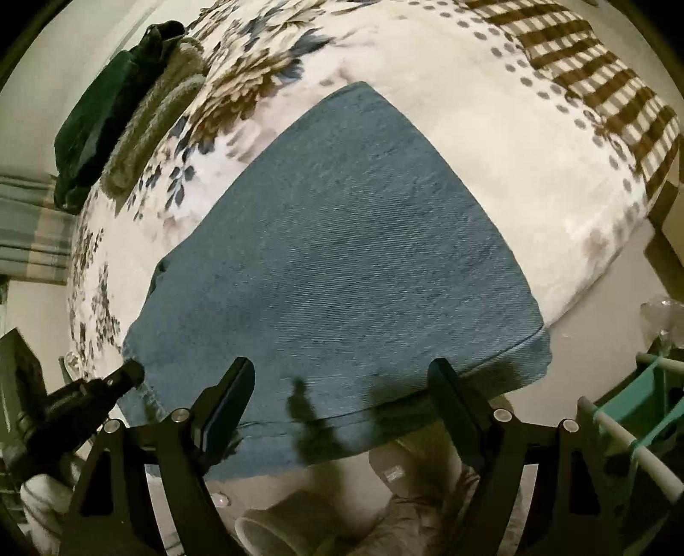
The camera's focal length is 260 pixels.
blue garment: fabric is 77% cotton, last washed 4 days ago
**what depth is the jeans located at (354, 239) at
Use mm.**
About 151 mm

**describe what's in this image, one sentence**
A black two-fingered gripper is over a folded blue denim garment lying on a floral-print bedsheet, with a dark folded cloth and an olive-brown one at the upper left.

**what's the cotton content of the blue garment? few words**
77% cotton

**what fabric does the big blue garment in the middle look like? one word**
Denim

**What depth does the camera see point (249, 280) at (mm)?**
About 179 mm

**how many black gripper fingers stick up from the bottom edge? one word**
Two

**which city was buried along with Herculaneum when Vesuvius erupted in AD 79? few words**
Pompeii

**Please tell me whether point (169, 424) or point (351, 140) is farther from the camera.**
Point (351, 140)

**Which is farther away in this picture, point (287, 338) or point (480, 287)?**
Point (287, 338)

